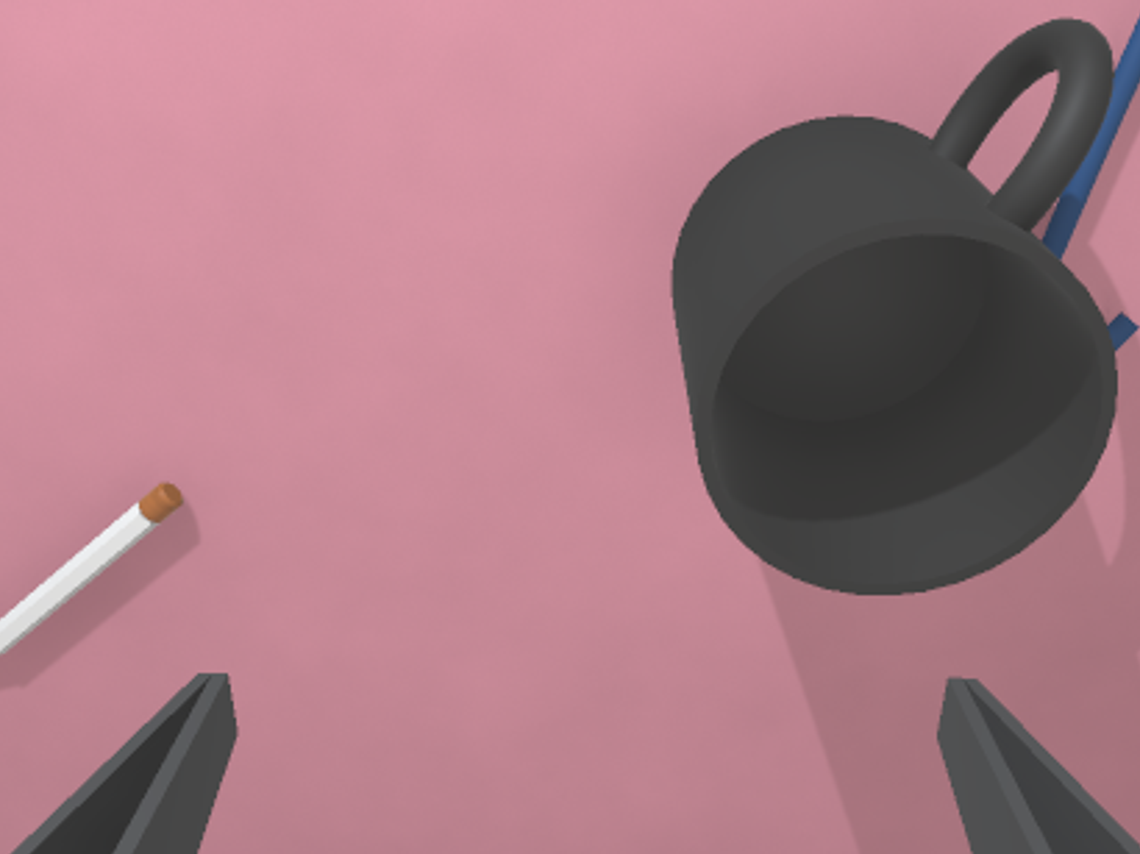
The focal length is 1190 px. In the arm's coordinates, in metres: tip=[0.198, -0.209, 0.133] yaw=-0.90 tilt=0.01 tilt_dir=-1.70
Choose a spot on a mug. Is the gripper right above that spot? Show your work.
Mug: pixel (902, 343)
Where the gripper would land: (590, 183)
Gap right in the image ≈ 0.081 m
Gap up in the image ≈ -0.040 m
Image right, in the arm's axes = (cos(yaw), sin(yaw)) = (cos(-0.90), sin(-0.90)) = (0.622, -0.783)
Image up, in the arm's axes = (-sin(yaw), cos(yaw)) = (0.783, 0.622)
Move = gap right * image right + gap up * image up = 0.081 * (0.622, -0.783) + (-0.040) * (0.783, 0.622) = (0.019, -0.088) m
New position = tip + move = (0.198, -0.209) + (0.019, -0.088) = (0.217, -0.297) m
Length of the move = sqrt(0.019^2 + (-0.088)^2) = 0.090 m
Lined up (within 0.02 m)? 0.090 >= 0.02, so no
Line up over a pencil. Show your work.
Pencil: pixel (76, 574)
Where the gripper would land: (590, 183)
Gap right in the image ≈ -0.140 m
Gap up in the image ≈ -0.111 m
Image right, in the arm's axes = (cos(yaw), sin(yaw)) = (cos(-0.90), sin(-0.90)) = (0.622, -0.783)
Image up, in the arm's axes = (-sin(yaw), cos(yaw)) = (0.783, 0.622)
Move = gap right * image right + gap up * image up = -0.140 * (0.622, -0.783) + (-0.111) * (0.783, 0.622) = (-0.174, 0.041) m
New position = tip + move = (0.198, -0.209) + (-0.174, 0.041) = (0.024, -0.168) m
Length of the move = sqrt((-0.174)^2 + 0.041^2) = 0.179 m
Lined up before the move (within 0.02 m)? 0.179 >= 0.02, so no
